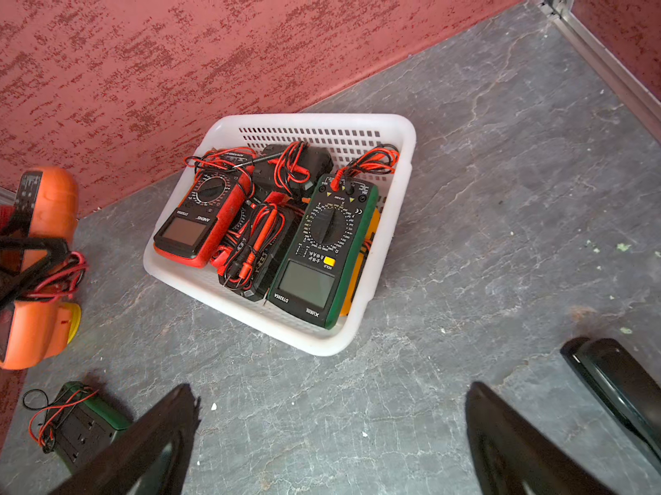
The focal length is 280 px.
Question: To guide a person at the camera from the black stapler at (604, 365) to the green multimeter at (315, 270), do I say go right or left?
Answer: left

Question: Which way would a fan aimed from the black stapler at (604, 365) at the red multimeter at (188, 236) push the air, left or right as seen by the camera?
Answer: left

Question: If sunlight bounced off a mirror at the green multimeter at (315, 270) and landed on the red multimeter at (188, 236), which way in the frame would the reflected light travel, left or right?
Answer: left

